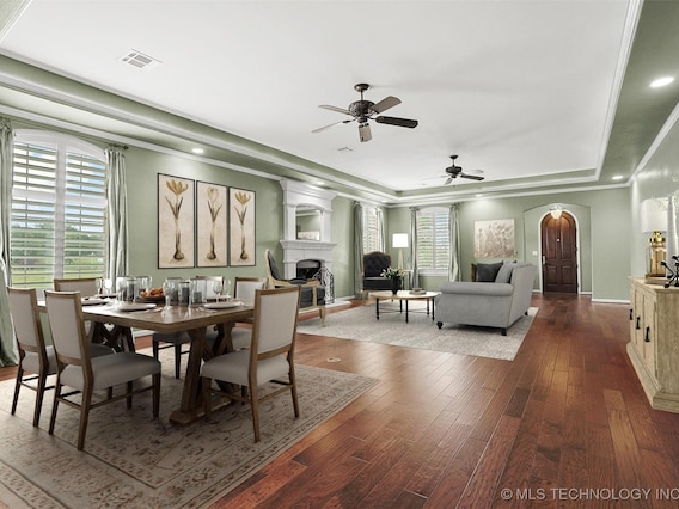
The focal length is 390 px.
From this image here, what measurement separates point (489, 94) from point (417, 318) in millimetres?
3471

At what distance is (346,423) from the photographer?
2.44 m

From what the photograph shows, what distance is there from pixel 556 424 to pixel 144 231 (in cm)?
501

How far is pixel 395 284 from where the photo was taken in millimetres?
6776

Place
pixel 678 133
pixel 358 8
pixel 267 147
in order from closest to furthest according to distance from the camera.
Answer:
pixel 358 8
pixel 678 133
pixel 267 147

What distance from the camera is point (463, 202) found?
10.2 metres

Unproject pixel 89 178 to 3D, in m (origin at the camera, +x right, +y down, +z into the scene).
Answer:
(-3.03, -0.92, 4.66)

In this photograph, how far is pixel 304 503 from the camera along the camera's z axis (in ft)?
5.40

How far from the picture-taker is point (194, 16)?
285 centimetres

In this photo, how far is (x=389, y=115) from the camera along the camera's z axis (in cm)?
489

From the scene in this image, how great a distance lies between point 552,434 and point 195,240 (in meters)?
5.05

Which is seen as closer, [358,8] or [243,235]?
[358,8]

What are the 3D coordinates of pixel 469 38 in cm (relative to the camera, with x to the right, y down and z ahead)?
(107, -177, 318)

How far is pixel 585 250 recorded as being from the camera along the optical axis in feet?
32.0

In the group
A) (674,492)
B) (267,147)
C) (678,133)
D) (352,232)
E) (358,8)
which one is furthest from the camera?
(352,232)

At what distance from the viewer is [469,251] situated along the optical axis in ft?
33.2

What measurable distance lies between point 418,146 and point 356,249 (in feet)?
12.1

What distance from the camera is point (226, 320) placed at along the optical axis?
232 cm

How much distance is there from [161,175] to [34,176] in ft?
4.86

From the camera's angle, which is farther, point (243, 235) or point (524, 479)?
point (243, 235)

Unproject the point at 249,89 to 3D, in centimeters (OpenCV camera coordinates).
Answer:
(-96, -175, 409)

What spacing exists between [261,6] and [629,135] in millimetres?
4894

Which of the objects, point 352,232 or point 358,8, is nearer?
point 358,8
